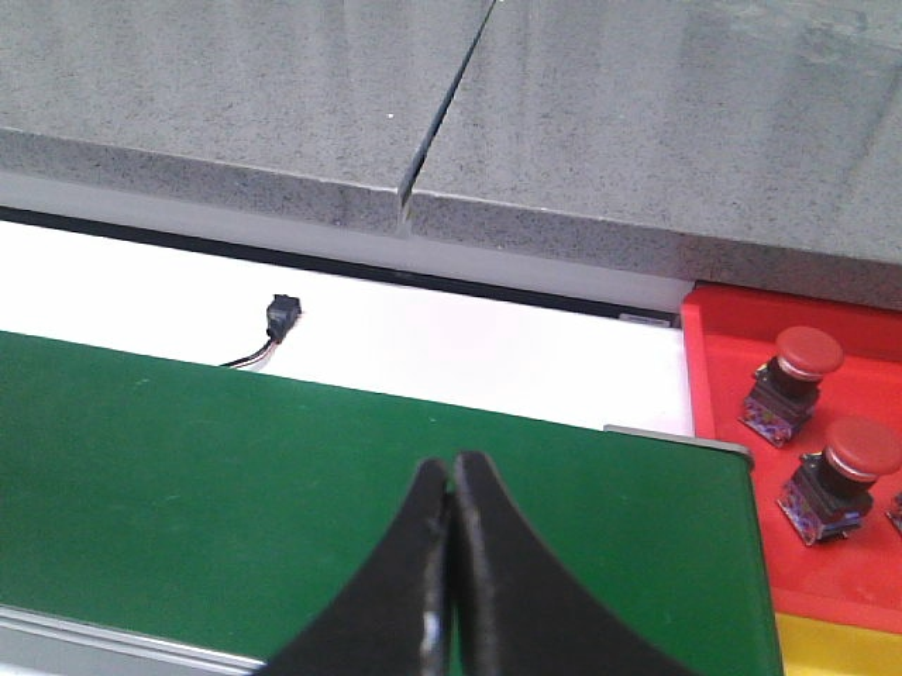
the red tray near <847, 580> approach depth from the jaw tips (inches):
9
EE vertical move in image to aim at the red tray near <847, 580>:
down
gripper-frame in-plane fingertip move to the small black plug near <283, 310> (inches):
left 5, down 4
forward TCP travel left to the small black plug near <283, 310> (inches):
15
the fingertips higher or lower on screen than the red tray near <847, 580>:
higher
